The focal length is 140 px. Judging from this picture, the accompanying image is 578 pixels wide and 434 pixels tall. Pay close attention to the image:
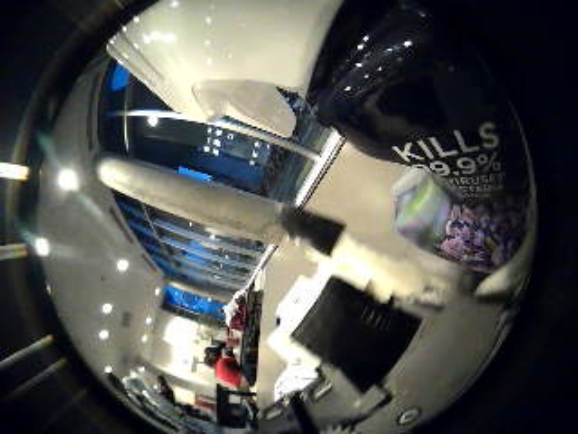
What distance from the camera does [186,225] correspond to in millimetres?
2917

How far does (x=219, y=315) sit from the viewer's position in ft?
15.906

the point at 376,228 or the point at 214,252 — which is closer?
the point at 376,228

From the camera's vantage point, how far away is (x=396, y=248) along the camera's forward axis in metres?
0.163

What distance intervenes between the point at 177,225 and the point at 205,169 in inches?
62.88

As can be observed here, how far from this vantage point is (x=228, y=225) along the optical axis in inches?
61.35

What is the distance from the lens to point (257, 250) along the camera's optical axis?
338.2 cm

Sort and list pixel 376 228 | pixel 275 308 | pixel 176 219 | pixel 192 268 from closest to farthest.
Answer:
pixel 376 228 → pixel 275 308 → pixel 176 219 → pixel 192 268

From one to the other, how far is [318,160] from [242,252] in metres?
2.742

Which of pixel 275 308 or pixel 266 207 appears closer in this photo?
pixel 275 308

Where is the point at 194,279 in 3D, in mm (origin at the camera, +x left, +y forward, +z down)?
(4157, 4911, 2886)

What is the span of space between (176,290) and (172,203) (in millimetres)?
6226

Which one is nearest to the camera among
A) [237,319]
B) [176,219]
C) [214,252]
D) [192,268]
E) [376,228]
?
[376,228]

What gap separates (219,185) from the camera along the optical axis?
1.585m

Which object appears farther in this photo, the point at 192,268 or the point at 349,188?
the point at 192,268

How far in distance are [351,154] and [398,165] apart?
0.555 feet

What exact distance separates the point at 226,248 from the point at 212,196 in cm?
209.9

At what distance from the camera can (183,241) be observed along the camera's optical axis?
10.686 feet

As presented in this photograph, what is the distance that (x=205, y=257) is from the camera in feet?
11.780

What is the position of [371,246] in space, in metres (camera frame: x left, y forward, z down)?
(-0.143, 0.211, 0.057)

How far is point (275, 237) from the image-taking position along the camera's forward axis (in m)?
1.711

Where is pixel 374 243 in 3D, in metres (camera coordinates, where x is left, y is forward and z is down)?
(-0.147, 0.205, 0.049)

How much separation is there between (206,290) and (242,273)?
2299 mm
